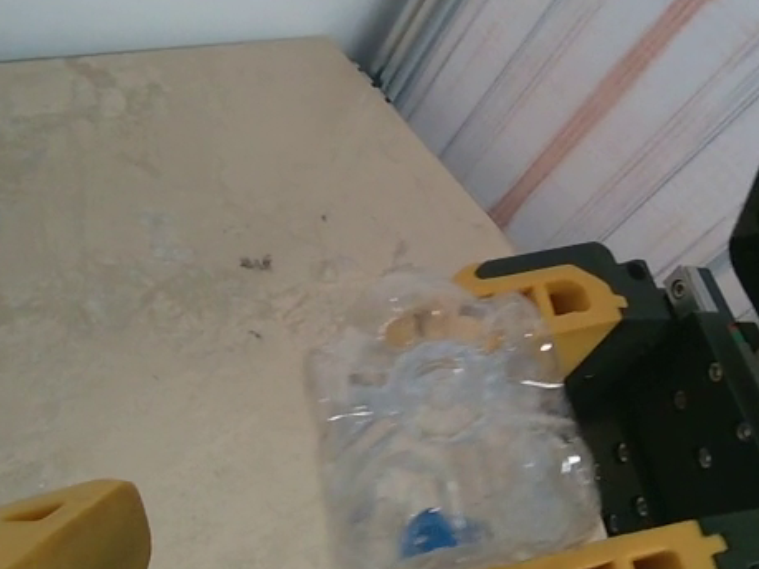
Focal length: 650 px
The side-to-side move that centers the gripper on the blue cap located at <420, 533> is 0.7 centimeters left.
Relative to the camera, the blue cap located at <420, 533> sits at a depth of 11.2 centimeters.
